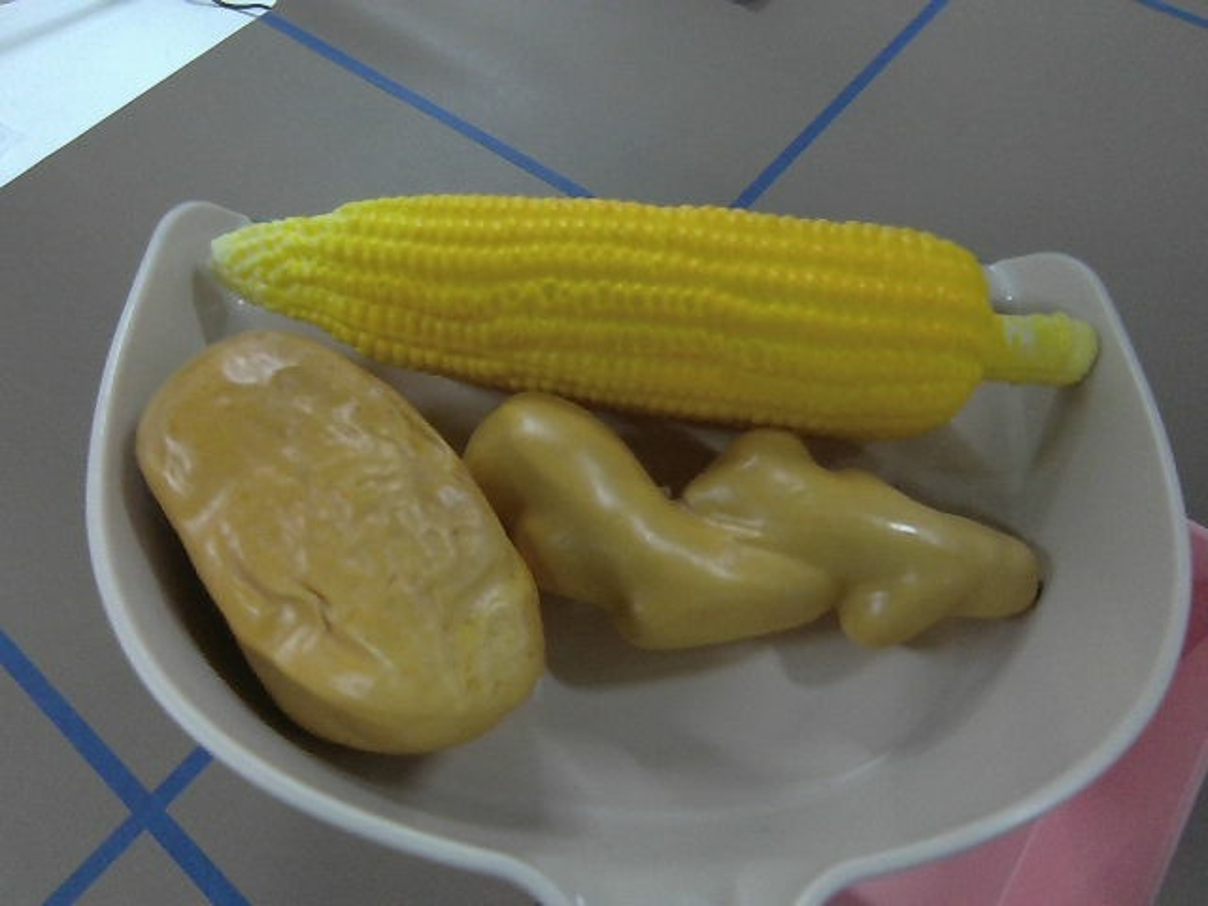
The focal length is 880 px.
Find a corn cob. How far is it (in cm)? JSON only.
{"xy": [727, 316], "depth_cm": 17.8}
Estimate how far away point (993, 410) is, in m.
0.22
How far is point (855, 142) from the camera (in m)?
0.57
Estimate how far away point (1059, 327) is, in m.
0.20
